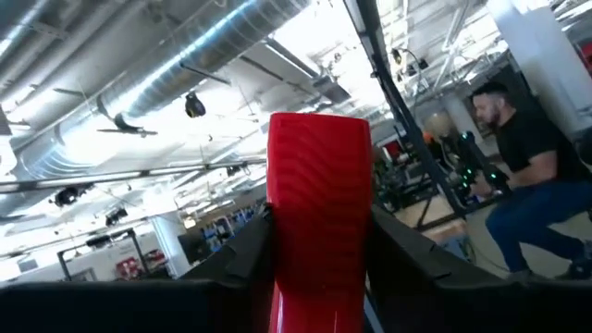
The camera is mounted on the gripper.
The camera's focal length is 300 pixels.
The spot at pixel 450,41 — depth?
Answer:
4.80 metres
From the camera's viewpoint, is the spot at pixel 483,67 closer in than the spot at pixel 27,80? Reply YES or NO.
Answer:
NO
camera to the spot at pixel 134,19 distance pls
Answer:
2.23 metres
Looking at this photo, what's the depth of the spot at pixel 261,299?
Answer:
0.07 metres
